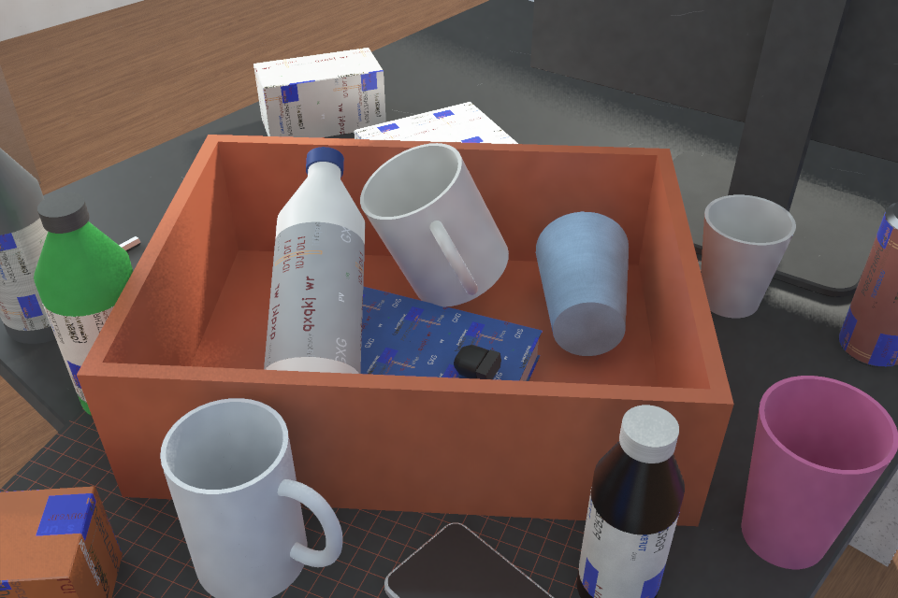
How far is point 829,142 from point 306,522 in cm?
56.2

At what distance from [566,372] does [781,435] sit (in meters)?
0.184

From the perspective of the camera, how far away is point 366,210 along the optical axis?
0.692m

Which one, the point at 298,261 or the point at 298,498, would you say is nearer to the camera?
the point at 298,498

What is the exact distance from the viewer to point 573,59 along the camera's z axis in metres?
0.892

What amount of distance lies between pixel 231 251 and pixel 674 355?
1.358 ft

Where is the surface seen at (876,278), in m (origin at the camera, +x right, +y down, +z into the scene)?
(0.328, -0.015, 0.683)

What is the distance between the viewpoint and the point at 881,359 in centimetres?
71.6

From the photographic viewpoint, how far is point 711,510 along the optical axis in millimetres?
617

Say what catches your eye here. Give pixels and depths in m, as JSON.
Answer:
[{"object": "mug", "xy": [252, 516], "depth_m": 0.511}, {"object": "plug", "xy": [477, 363], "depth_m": 0.658}]

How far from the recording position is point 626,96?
3.592ft

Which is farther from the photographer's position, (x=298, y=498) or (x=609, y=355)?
(x=609, y=355)

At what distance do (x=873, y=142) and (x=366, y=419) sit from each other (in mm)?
522

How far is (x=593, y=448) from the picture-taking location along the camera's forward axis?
0.563 m

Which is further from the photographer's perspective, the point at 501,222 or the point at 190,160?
the point at 190,160

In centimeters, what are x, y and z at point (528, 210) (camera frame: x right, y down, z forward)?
(7.1, -7.9, 79.5)

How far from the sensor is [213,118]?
251.8 centimetres

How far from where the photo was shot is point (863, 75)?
75.2 centimetres
